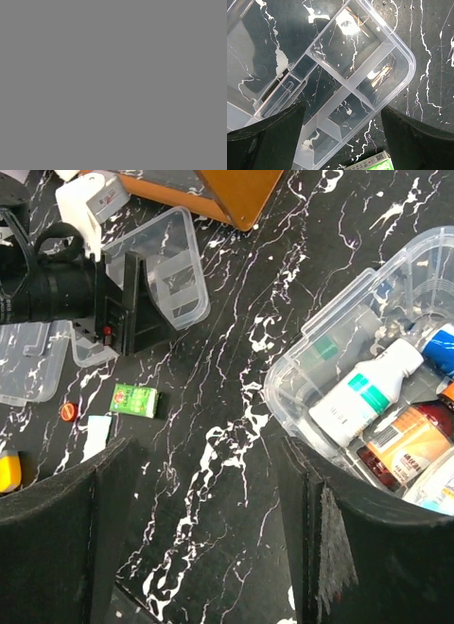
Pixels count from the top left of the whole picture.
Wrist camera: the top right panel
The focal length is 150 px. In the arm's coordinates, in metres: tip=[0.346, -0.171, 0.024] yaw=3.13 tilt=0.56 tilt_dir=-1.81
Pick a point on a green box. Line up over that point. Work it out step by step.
Green box: at (370, 169)
Going straight down, the gripper lands at: (340, 103)
Offset right in the picture ≈ 0.032 m
Offset up in the picture ≈ -0.078 m
Picture right, in the arm's axes = (cos(yaw), sin(yaw)) = (cos(3.13), sin(3.13)) = (-1.000, 0.012)
Picture up, in the arm's axes = (-sin(yaw), cos(yaw)) = (-0.012, -1.000)
Move = offset right × picture right + offset up × picture up = 0.032 × (-1.000, 0.012) + (-0.078) × (-0.012, -1.000) = (-0.031, 0.078) m
Target = tip + move = (0.346, -0.171) + (-0.031, 0.078) = (0.315, -0.093) m
Distance to move = √((-0.031)² + 0.078²) = 0.084 m
Already lined up (within 0.02 m)? 0.084 ≥ 0.02, so no
